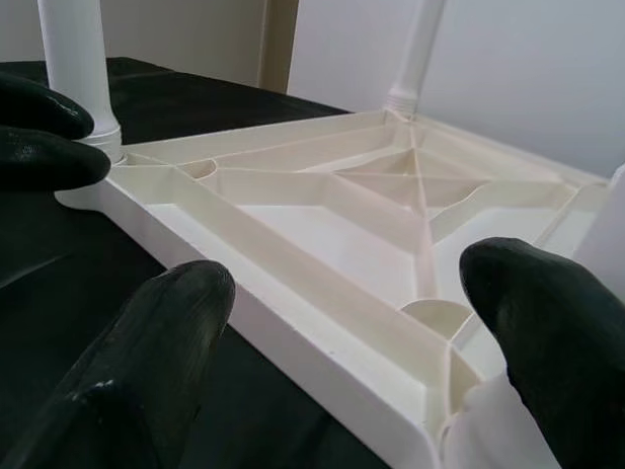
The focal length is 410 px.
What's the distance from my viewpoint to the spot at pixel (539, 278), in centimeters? ~7.5cm
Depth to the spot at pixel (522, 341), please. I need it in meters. ~0.078m
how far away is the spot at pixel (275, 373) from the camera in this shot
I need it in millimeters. ~163mm
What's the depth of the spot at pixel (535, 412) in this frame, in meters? ~0.076m
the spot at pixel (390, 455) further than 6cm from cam Yes
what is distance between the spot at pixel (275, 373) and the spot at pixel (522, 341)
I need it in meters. ~0.107m
